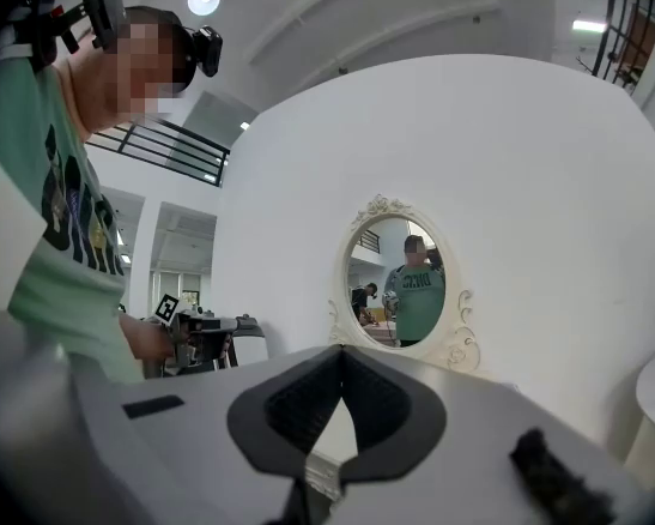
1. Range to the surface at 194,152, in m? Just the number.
2.365
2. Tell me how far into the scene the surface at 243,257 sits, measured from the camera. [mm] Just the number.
1579
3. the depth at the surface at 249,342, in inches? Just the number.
35.6
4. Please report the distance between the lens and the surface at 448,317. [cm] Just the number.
55.5
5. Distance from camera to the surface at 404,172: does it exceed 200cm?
No.
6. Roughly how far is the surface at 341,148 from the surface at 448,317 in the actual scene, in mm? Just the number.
1058
